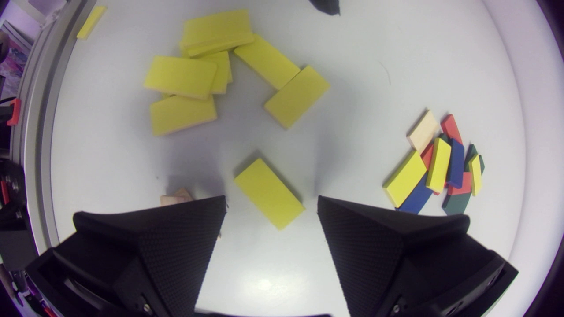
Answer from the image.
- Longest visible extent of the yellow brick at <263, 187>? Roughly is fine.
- approximately 0.04 meters
